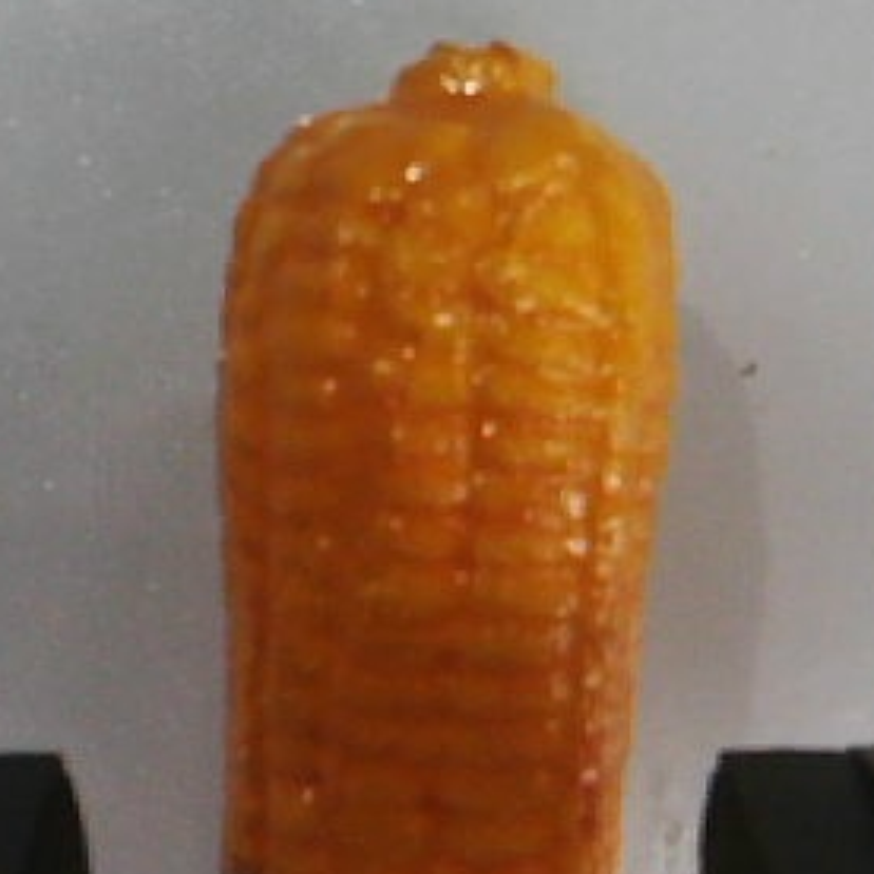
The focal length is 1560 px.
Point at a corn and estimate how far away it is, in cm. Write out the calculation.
Position in the image: (451, 261)
Edges: (229, 647), (634, 647)
Size in the image = 634 - 229 = 405 px
Real size ≈ 3.7 cm
Distance from the camera = focal length · real size / size in the image = 1560 · 3.7 / 405 = 14.3 cm
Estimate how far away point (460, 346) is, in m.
0.136
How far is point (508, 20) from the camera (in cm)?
17.9
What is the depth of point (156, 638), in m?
0.185
